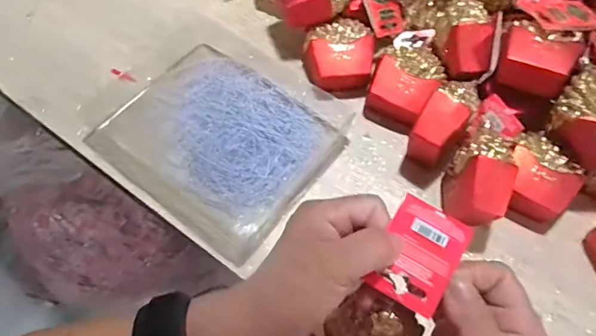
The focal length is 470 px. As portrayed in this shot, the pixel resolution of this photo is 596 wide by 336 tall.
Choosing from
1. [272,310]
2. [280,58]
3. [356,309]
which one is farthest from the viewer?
[280,58]

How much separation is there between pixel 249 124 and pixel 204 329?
0.24 metres

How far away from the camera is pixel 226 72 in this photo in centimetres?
51.4

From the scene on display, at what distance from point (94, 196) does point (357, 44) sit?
2.080 feet

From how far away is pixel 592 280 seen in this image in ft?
1.41

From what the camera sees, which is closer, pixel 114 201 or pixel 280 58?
pixel 280 58

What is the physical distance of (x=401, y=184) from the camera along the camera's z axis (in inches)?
18.65

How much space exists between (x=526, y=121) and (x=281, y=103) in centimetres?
24.4

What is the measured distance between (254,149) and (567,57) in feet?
1.00

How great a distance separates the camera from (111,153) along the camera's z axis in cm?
49.1

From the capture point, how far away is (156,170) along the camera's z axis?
475 mm

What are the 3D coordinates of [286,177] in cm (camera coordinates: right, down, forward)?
(-1.1, 0.9, 45.5)

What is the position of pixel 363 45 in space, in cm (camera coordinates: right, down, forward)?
(7.0, -13.2, 50.8)

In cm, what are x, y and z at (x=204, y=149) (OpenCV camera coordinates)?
(-9.2, -1.8, 46.8)

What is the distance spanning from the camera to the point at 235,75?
50.9 centimetres

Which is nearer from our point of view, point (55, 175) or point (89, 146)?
point (89, 146)

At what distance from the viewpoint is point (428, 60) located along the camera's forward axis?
1.609 ft

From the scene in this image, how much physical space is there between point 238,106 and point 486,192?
0.25 m

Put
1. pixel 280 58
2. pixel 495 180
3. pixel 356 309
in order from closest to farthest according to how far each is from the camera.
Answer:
pixel 356 309 → pixel 495 180 → pixel 280 58

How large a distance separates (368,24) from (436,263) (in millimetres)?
315

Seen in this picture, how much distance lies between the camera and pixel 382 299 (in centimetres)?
31.0

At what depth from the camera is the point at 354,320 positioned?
321mm

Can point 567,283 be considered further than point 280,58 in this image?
No
